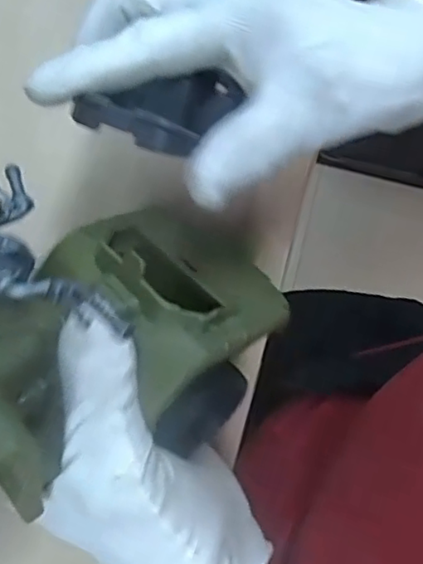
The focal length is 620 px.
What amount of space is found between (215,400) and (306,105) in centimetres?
11.5

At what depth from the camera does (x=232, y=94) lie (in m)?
0.23

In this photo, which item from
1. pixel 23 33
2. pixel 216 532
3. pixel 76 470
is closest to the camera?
pixel 76 470

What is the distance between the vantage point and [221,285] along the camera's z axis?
23.7 centimetres

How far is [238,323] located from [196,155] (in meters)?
0.06

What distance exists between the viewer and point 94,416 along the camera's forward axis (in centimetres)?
19.6

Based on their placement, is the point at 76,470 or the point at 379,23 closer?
the point at 76,470

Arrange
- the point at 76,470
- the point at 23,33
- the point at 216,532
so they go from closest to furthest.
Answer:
the point at 76,470 → the point at 216,532 → the point at 23,33

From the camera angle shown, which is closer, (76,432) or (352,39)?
(76,432)

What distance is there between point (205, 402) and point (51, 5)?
261 millimetres

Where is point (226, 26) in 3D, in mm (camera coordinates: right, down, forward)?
(6, -92, 214)

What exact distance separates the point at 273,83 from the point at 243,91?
1.4 centimetres

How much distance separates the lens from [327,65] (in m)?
0.22

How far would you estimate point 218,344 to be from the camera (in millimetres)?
214

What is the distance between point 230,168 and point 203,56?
0.139ft

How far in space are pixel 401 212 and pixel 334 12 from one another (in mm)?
676

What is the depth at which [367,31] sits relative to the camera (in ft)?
0.75

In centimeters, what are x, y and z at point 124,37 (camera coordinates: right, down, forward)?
(-3.1, -8.8, 21.2)

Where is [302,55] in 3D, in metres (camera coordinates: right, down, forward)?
(0.033, -0.082, 0.220)

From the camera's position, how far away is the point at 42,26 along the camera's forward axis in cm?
35.4

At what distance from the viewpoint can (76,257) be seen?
0.23 m

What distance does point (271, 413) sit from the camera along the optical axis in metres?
0.40
